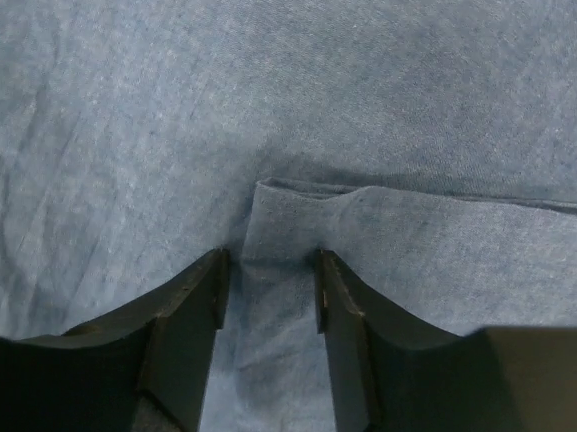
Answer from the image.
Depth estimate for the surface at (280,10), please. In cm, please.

11.9 centimetres

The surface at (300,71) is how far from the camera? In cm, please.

12.3 centimetres

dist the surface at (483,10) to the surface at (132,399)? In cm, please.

14.0 centimetres

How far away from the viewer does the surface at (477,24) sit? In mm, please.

121 millimetres

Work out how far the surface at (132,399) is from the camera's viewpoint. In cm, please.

6.4 centimetres

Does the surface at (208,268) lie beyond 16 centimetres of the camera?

no

